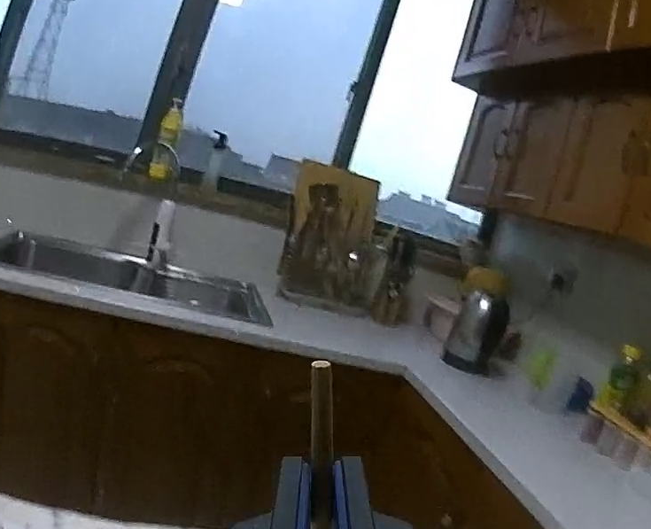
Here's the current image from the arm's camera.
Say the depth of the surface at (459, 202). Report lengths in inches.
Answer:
75.9 in.
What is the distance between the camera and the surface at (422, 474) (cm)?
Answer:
117.6 cm.
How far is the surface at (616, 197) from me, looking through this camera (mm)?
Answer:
1168 mm.
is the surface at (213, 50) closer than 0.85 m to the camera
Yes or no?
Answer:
No.
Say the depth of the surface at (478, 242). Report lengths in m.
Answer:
2.094 m.
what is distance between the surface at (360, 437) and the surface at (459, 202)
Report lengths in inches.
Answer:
37.4 in.
